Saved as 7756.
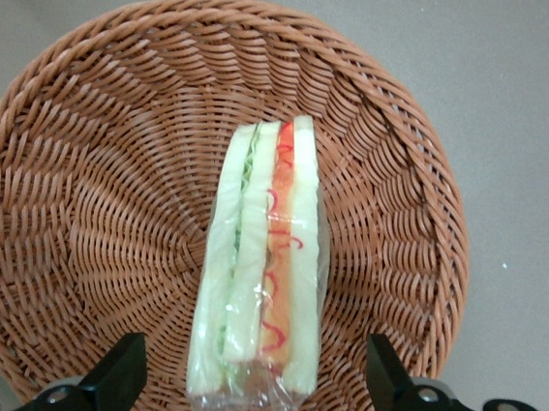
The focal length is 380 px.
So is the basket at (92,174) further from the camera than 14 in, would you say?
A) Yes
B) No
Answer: B
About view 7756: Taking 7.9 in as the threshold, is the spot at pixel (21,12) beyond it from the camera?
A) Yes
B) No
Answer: A
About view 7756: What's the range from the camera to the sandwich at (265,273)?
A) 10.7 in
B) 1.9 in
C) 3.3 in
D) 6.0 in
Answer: D
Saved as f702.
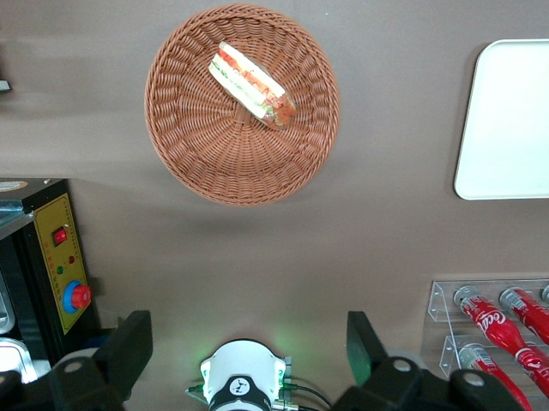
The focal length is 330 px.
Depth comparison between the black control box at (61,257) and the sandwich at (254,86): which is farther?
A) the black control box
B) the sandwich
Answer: A
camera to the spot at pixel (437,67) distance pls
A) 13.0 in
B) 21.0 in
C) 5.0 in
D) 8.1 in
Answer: B
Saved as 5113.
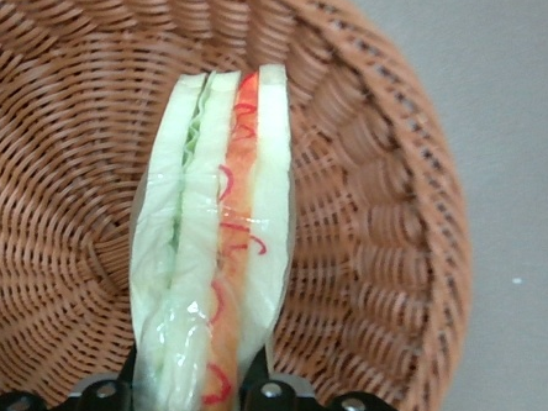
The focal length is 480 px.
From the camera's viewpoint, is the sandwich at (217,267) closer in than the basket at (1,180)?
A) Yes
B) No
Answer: A
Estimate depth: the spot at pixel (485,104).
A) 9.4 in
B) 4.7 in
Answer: A
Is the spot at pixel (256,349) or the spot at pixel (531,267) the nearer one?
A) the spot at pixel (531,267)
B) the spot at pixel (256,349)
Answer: B
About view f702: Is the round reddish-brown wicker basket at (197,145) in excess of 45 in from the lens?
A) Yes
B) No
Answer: B
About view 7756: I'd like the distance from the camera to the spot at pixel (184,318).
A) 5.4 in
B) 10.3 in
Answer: B
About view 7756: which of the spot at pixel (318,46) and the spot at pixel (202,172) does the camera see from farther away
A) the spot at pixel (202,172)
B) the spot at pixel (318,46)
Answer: A
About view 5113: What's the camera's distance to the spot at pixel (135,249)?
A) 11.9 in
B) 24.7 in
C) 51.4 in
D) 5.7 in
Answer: D
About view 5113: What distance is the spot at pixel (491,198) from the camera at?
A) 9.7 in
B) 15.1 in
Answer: A
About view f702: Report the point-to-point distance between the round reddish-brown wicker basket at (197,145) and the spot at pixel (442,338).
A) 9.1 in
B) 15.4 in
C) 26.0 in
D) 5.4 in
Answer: C
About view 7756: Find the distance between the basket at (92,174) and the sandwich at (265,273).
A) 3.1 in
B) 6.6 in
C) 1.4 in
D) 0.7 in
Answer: B
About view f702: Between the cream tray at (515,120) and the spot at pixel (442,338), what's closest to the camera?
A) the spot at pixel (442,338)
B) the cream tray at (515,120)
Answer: B
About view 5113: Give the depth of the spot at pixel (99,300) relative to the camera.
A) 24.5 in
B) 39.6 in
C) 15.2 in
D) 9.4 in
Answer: D
